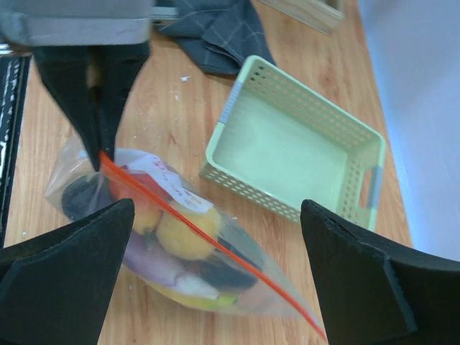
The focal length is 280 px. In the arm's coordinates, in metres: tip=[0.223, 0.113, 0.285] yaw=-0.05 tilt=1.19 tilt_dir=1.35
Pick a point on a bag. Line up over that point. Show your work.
Bag: at (187, 249)
Where the gripper would land: (175, 223)
Offset right in the picture ≈ 0.015 m
Offset up in the picture ≈ -0.020 m
Picture right, in the arm's axes = (cos(yaw), sin(yaw)) = (cos(-0.05), sin(-0.05)) = (0.999, -0.050)
Picture up, in the arm's axes = (-sin(yaw), cos(yaw)) = (0.050, 0.999)
Move = offset right × picture right + offset up × picture up = 0.015 × (0.999, -0.050) + (-0.020) × (0.050, 0.999) = (0.014, -0.021) m
New position = tip + move = (0.223, 0.113) + (0.014, -0.021) = (0.237, 0.092) m
Length of the move = √(0.014² + (-0.021)²) = 0.025 m
Lined up to begin with (within 0.02 m)? 0.025 ≥ 0.02, so no
